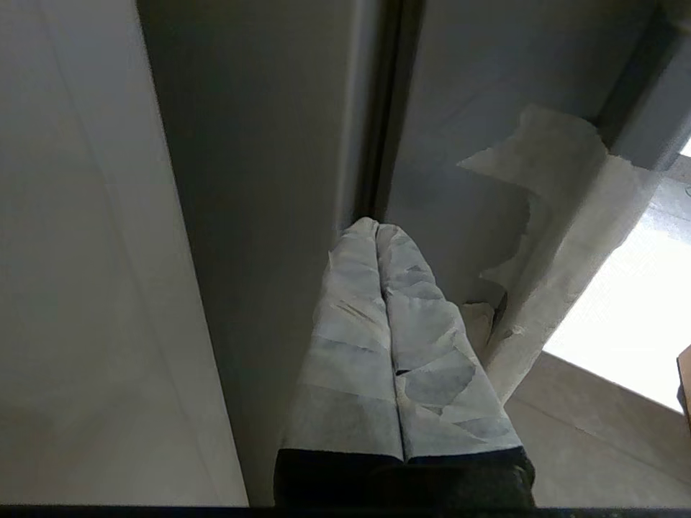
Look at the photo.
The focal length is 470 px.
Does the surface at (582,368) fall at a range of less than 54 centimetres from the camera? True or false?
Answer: false
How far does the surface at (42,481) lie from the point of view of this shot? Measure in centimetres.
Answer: 10.9 centimetres
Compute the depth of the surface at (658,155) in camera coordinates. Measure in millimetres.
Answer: 92 millimetres
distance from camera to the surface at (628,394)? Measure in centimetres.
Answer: 125.2 centimetres
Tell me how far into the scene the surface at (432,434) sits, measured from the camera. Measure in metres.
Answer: 0.071 metres
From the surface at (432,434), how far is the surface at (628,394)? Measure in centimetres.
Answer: 143.6 centimetres
